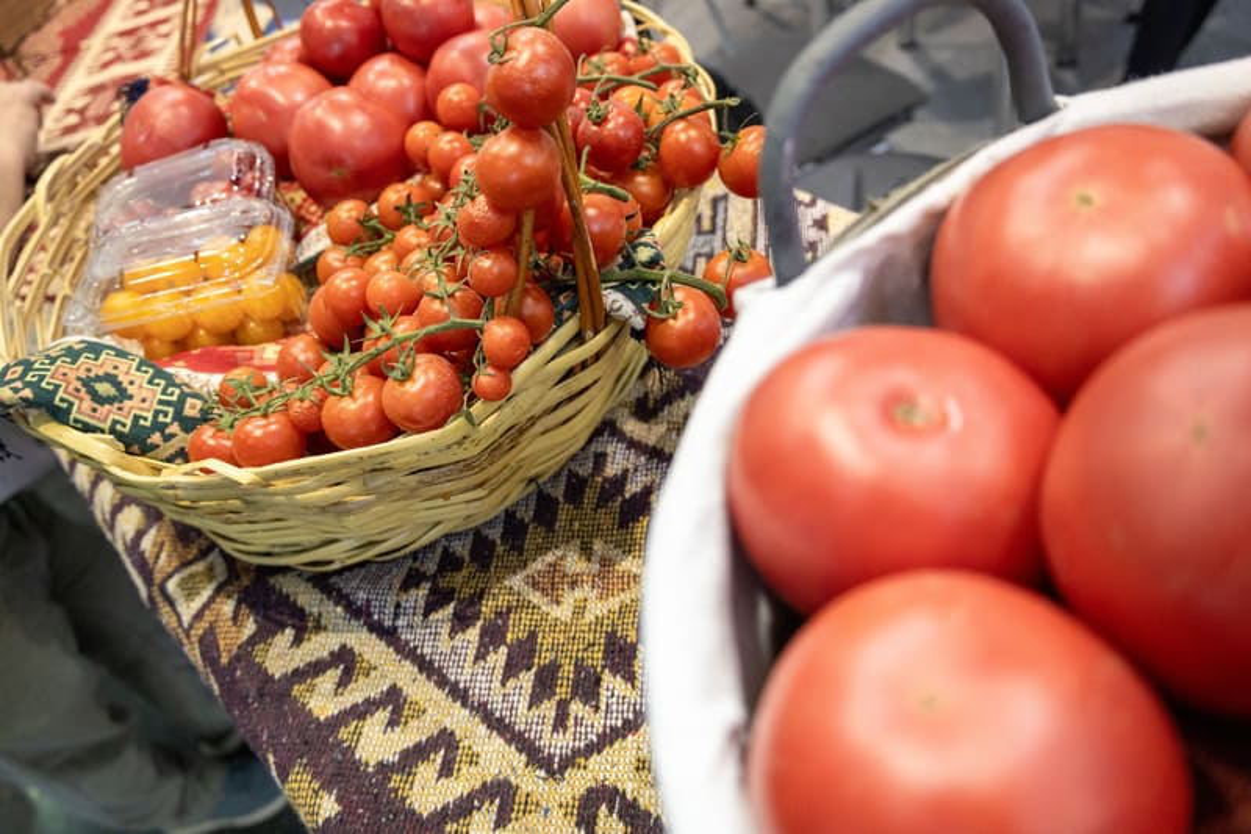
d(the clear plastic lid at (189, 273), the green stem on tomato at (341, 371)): 7.8 inches
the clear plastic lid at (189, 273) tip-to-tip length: 5.2 inches
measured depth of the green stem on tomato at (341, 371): 21.1 inches
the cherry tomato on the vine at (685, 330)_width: 1.5 inches
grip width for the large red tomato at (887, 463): 3.8 inches
